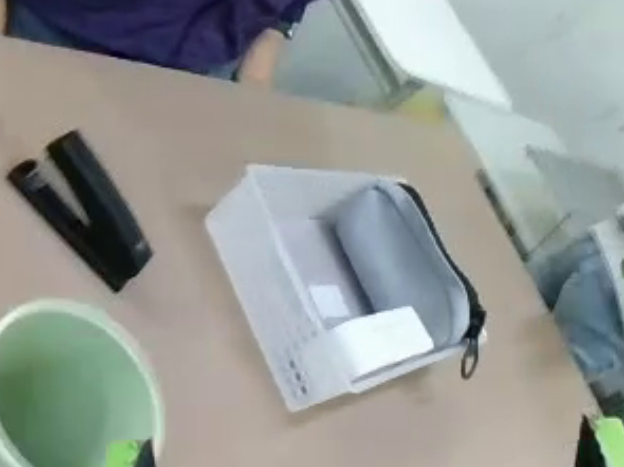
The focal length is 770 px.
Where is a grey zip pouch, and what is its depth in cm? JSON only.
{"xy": [400, 260], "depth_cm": 79.0}
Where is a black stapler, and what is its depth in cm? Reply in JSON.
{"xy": [108, 239], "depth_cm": 54.3}
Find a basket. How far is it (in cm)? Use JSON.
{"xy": [288, 267], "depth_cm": 62.5}
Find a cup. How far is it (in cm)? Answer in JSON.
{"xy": [5, 455], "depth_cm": 26.3}
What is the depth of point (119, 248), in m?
0.545
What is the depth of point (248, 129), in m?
0.832
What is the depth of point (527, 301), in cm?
114.6
